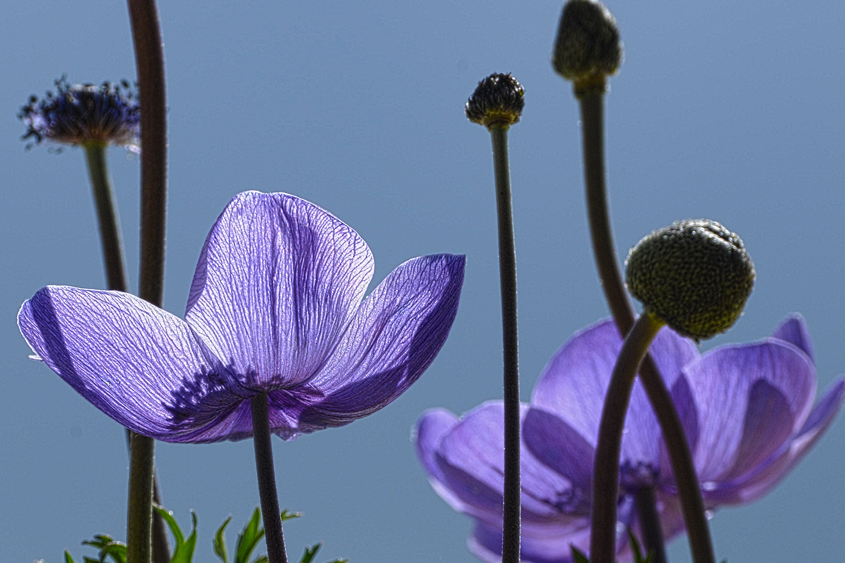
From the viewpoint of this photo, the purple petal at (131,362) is 0.215 meters away.
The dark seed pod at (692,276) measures 0.017 meters across.
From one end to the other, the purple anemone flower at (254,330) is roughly 0.058 meters.
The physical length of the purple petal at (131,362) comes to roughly 0.032 meters.
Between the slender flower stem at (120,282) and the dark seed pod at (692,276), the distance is 0.105 meters.
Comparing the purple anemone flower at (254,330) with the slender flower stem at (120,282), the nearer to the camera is the purple anemone flower.
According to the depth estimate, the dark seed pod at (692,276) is 0.216 meters from the camera.
